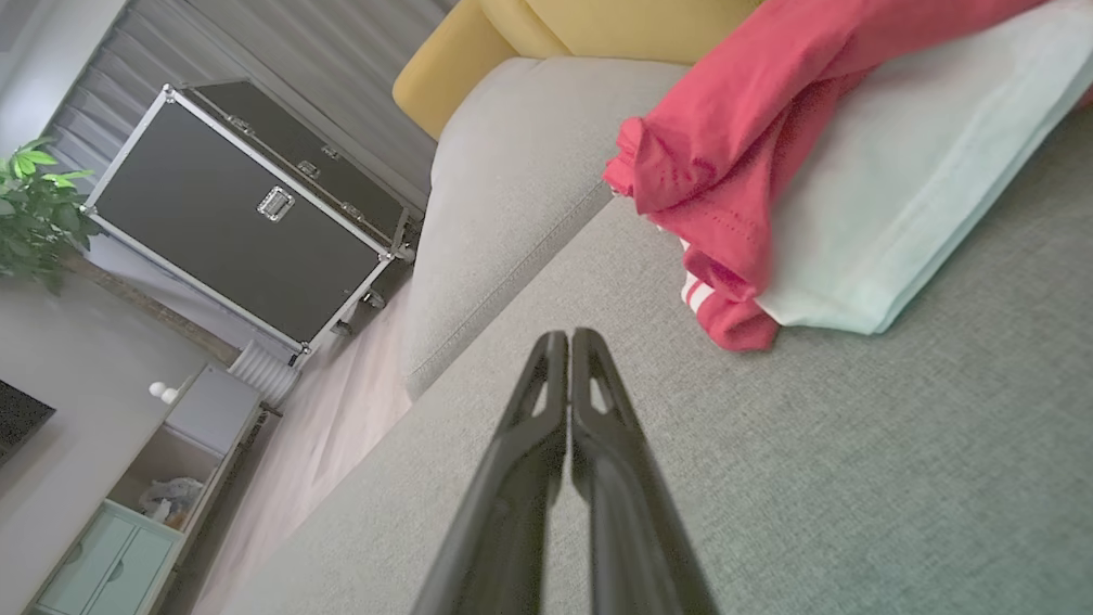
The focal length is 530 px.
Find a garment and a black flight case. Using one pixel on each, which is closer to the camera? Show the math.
Garment: at (889, 120), depth ≈ 18.2 cm
Black flight case: at (249, 206), depth ≈ 244.6 cm
Comparison: 18.2 < 244.6
Answer: garment
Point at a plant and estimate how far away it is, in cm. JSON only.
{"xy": [5, 214], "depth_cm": 244.7}
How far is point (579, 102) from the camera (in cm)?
78.8
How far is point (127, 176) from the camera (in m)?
2.300
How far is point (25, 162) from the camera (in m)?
2.626
